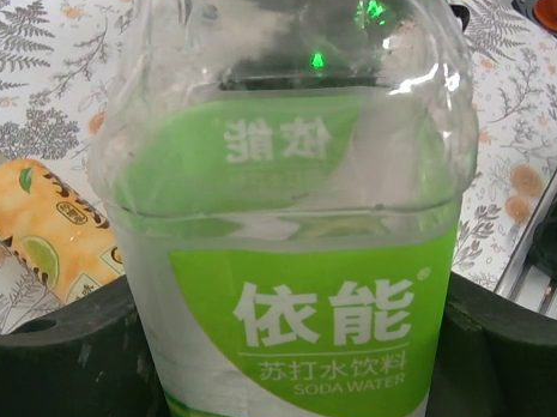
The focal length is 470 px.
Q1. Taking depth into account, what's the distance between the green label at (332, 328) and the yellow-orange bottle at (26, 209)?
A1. 310 millimeters

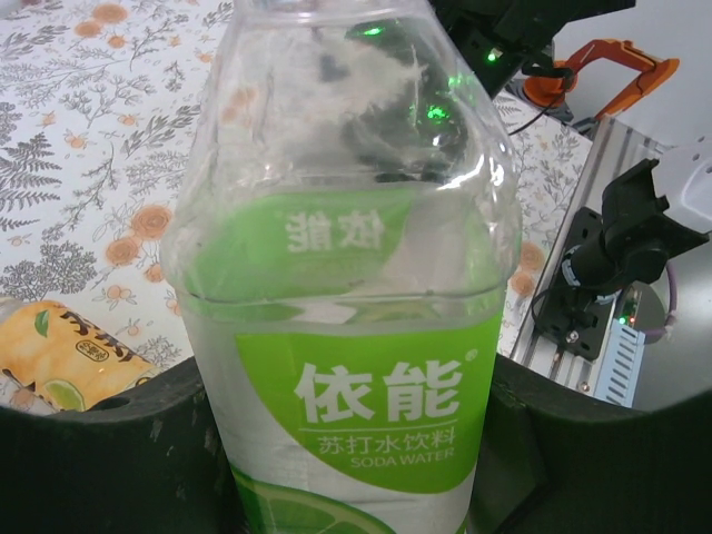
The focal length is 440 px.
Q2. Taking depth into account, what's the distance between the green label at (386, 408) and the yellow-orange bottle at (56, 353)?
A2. 315 millimeters

